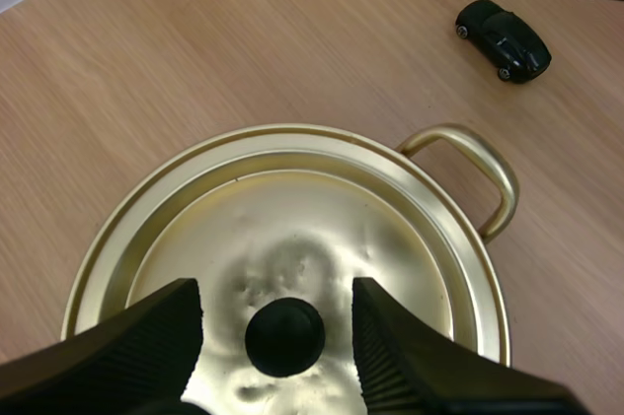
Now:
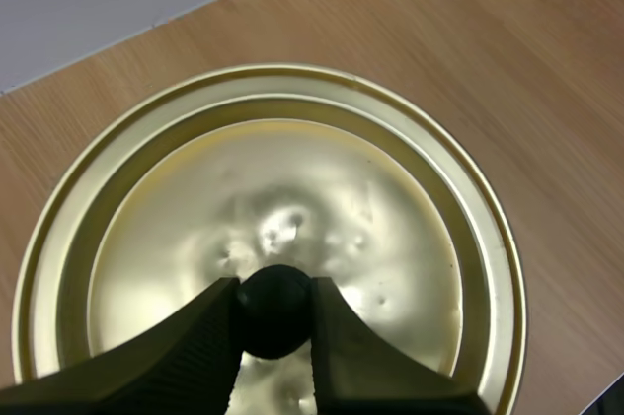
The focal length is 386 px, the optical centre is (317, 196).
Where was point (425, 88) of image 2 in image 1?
[429, 9]
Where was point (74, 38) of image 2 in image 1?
out of view
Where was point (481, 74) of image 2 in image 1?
out of view
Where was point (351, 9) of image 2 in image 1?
out of view
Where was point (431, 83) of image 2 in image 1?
[437, 1]
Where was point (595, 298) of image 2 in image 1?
out of view
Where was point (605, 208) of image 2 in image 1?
out of view
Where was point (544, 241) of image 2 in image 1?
[592, 182]
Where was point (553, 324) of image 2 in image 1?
[611, 282]
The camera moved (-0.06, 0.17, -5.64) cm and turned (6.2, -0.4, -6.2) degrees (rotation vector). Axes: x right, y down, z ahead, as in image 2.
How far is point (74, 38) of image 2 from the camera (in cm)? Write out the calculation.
Match in image 1: out of view, so can't triangulate
Depth ~ 33.0 cm
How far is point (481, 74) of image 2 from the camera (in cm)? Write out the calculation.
Match in image 1: out of view, so can't triangulate
Depth ~ 35.0 cm
